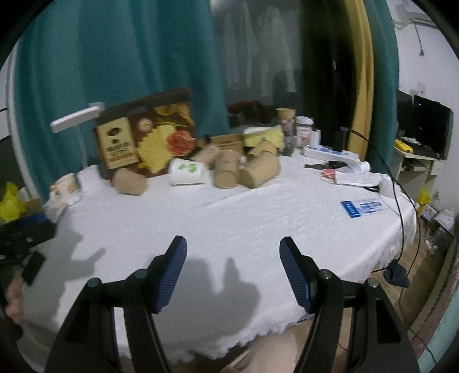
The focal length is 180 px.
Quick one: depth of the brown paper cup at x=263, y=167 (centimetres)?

39.2 cm

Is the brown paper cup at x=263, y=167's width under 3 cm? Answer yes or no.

no

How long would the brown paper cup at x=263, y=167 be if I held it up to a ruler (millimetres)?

105 mm

